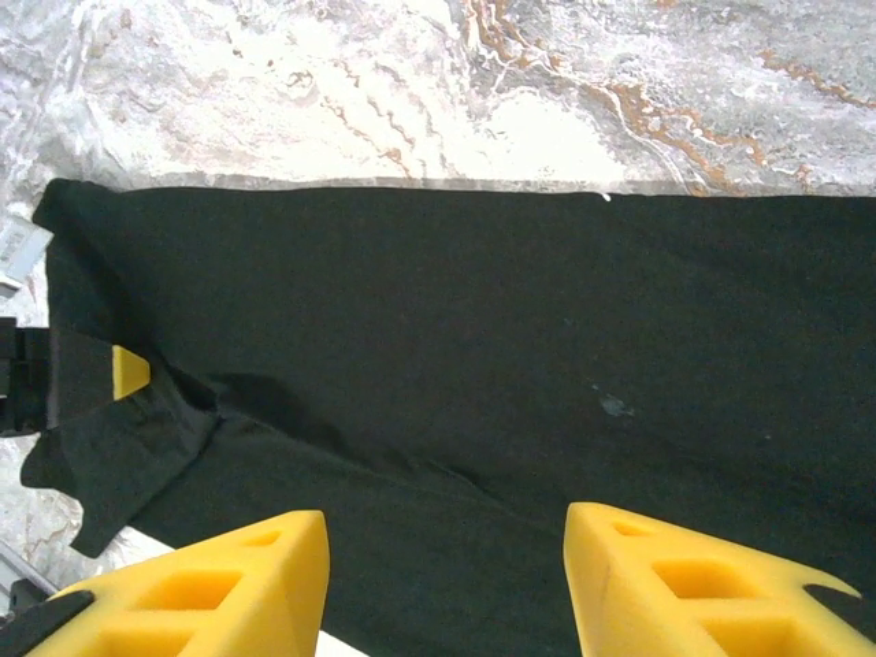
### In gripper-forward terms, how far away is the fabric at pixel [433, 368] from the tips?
166mm along the approach axis.

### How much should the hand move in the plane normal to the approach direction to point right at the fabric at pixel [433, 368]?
It's 4mm to the left and 61mm down.

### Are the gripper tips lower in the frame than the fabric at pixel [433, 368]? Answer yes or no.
Yes.

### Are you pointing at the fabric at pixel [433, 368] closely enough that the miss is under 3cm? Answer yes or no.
No

